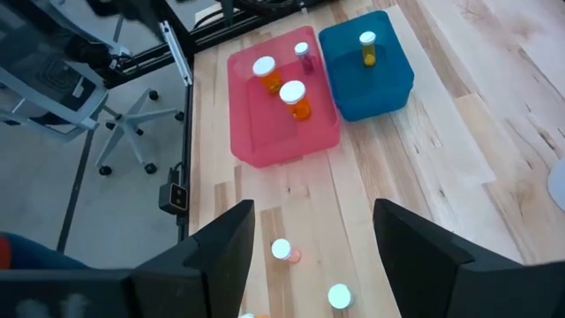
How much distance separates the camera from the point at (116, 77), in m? 0.802 m.
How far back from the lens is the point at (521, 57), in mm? 462 mm.
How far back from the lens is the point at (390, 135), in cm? 47.6 cm.
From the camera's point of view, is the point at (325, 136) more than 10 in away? Yes.
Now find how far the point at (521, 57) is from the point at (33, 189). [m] 2.868 m.
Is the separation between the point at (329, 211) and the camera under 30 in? Yes.
